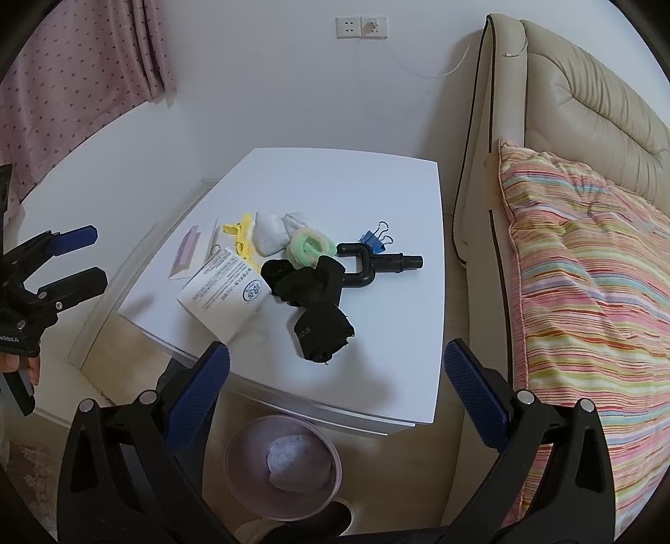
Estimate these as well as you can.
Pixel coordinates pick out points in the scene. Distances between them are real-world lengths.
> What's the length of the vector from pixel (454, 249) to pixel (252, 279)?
80.0 cm
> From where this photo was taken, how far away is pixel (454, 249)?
83.7 cm
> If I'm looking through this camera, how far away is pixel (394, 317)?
21.5 cm
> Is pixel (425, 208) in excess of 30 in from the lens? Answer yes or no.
no
